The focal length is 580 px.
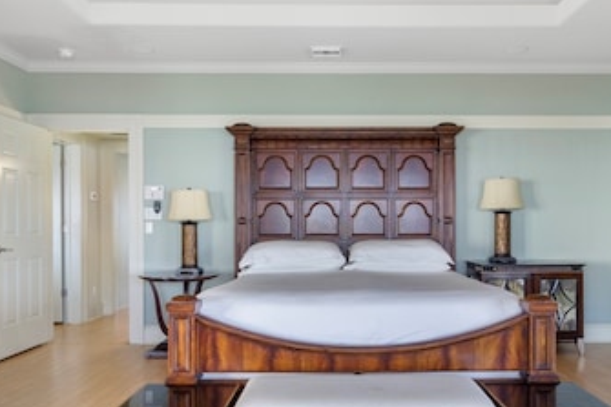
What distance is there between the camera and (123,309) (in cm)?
745

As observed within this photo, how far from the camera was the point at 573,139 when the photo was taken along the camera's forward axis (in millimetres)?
5193

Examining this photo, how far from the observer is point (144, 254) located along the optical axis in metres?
5.33

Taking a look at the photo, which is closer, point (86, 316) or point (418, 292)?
point (418, 292)

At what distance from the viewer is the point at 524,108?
5204 mm

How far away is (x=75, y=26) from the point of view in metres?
4.40

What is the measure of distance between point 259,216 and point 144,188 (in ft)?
3.56

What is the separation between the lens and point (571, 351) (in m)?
4.76

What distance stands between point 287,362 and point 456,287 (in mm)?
1077

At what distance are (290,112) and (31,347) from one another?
3.06 metres

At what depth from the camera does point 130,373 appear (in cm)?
427

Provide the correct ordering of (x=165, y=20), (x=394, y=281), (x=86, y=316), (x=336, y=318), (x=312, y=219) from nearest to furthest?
(x=336, y=318), (x=394, y=281), (x=165, y=20), (x=312, y=219), (x=86, y=316)

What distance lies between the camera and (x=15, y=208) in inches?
194

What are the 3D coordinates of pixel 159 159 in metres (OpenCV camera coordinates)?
(-1.31, -0.39, 5.35)

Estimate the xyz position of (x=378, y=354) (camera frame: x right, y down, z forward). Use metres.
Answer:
(0.38, 0.78, 2.93)

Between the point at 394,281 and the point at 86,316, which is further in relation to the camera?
the point at 86,316

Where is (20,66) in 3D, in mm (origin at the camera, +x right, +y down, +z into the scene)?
(-2508, -1206, 5348)

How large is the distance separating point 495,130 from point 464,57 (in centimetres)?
73

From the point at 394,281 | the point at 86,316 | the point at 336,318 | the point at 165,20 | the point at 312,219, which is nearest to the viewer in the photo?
the point at 336,318

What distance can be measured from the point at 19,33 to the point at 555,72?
4.51 meters

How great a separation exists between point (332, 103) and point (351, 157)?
1.81ft

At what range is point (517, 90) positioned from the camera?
5.21 meters

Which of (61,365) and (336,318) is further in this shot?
(61,365)
